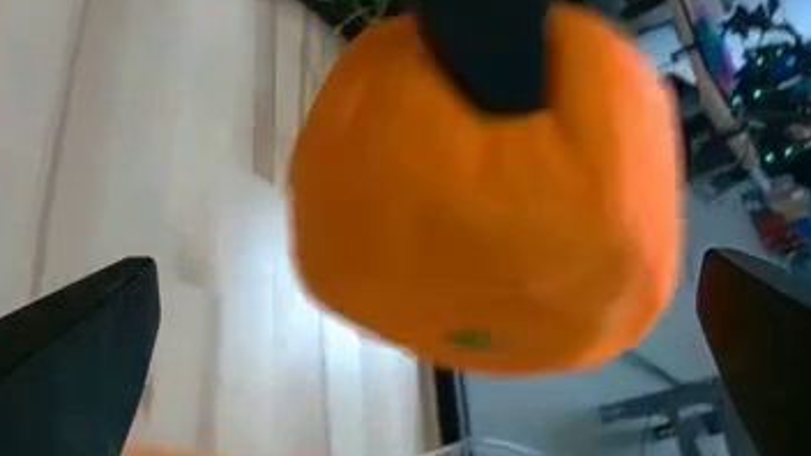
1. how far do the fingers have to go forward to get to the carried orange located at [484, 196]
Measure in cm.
Roughly 0.6 cm.
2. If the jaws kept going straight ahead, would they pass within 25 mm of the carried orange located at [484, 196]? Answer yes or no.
Yes.
